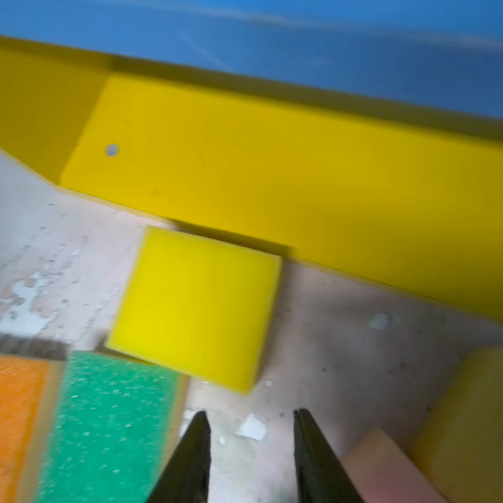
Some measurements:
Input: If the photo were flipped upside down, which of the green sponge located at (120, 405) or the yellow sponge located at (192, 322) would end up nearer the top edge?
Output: the green sponge
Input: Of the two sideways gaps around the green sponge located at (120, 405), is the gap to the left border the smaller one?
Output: yes
